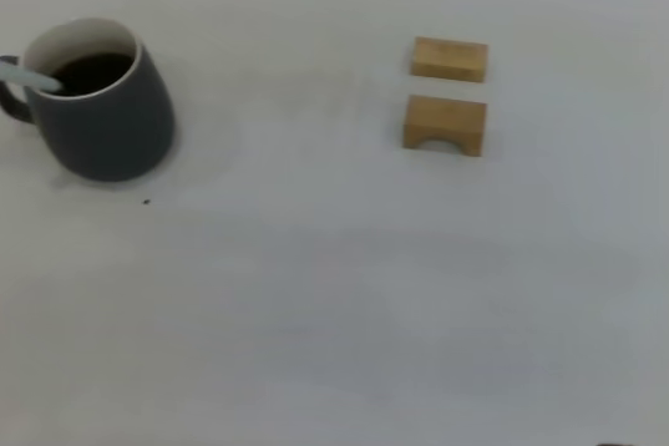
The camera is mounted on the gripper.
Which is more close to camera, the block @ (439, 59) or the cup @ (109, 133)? the cup
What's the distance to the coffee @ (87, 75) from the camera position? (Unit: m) 0.552 m
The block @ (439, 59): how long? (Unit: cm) 6.0 cm
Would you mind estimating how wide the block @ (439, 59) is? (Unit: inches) 1.3 in
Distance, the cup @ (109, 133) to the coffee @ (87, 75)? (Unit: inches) 2.5 in
